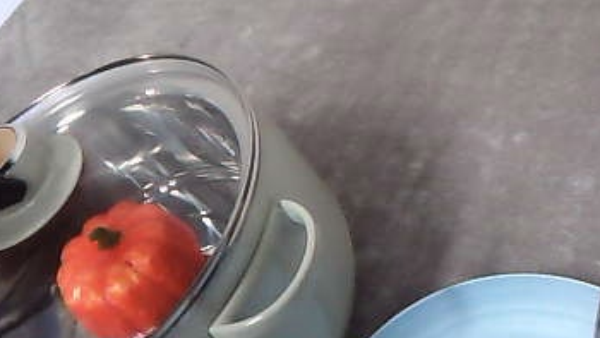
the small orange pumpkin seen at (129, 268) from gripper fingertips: 30 cm
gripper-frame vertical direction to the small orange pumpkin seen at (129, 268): down
